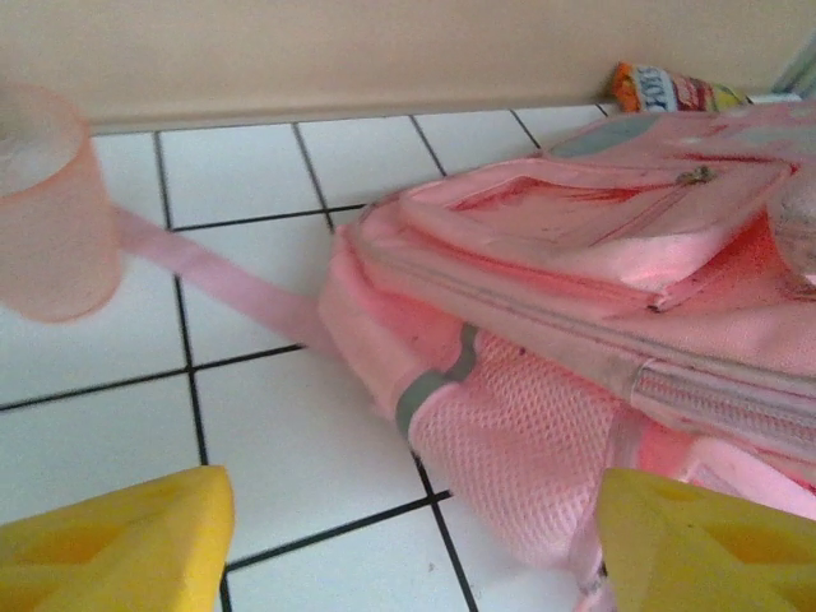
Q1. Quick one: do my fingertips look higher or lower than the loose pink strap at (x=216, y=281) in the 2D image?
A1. lower

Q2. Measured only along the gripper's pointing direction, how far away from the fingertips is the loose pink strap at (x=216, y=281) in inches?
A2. around 8.0 inches

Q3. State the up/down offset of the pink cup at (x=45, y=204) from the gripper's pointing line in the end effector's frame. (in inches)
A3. 0.7 inches up

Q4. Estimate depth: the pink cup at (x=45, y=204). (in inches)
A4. around 8.3 inches

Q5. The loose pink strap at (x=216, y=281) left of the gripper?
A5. yep

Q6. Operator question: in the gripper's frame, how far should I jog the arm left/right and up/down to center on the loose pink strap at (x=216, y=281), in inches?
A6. 4.5 inches left, 1.8 inches down

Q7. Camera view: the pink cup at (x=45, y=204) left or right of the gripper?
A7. left

